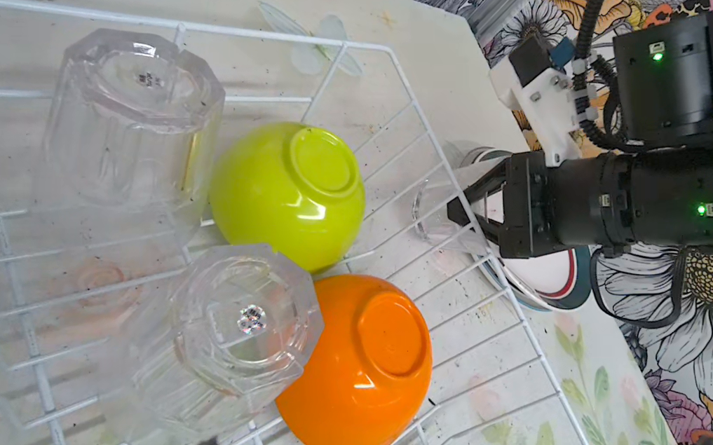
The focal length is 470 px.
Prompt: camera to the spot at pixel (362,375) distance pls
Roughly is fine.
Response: 29 cm.

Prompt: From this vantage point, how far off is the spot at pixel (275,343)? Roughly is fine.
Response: 23 cm.

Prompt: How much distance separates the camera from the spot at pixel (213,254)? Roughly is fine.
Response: 24 cm.

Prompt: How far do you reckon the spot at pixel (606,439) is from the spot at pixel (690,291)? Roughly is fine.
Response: 26 cm.

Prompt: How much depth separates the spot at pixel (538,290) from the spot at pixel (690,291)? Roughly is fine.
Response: 11 cm.

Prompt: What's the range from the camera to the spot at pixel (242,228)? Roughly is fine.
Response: 32 cm.

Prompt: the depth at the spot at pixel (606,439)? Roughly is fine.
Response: 49 cm.

